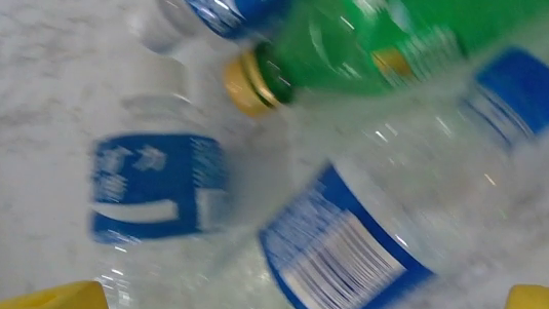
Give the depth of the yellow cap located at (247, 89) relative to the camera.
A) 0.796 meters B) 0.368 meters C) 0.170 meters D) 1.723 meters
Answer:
C)
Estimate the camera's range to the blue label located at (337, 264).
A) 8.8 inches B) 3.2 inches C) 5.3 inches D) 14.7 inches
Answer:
C)
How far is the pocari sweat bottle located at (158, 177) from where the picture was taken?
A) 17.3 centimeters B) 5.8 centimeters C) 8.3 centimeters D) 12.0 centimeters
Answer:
A)
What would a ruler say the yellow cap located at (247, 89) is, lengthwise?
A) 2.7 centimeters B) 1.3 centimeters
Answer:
A)
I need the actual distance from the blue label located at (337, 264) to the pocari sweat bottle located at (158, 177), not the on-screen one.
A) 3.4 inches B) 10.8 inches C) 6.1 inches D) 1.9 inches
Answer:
A)
